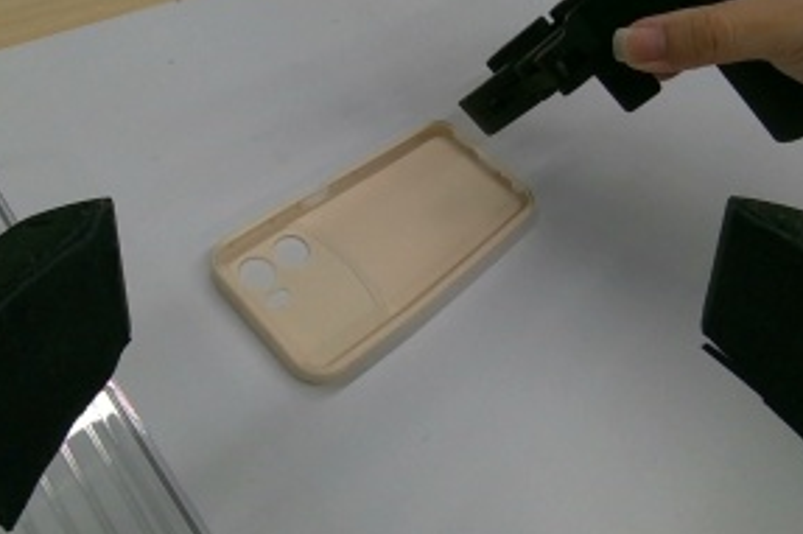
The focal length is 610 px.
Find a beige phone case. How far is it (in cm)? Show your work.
Pixel: (339, 272)
Endpoints: (330, 182), (428, 311)
Span in pixels = √((428 − 330)² + (311 − 182)²) = 162 px
Real span ≈ 8.5 cm
Distance = focal length × real span / span in pixels = 610 × 8.5 / 162 = 32.0 cm
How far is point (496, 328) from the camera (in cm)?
29.4
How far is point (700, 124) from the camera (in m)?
0.43
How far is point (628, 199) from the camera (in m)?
0.37
